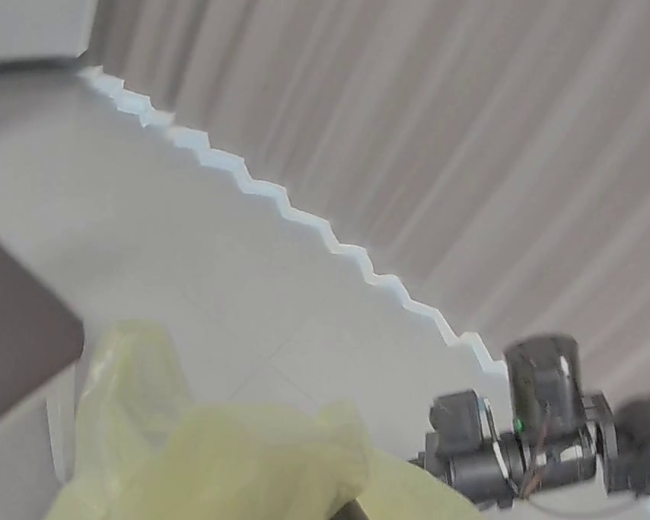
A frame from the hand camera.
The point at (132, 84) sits 1.67 m from the camera.
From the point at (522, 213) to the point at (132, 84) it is 1.77 m.
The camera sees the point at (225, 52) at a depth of 1.48 m.
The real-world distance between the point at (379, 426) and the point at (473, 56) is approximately 1.14 m.
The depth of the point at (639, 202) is 1.07 m.
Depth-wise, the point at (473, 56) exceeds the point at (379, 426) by 0.16 m.
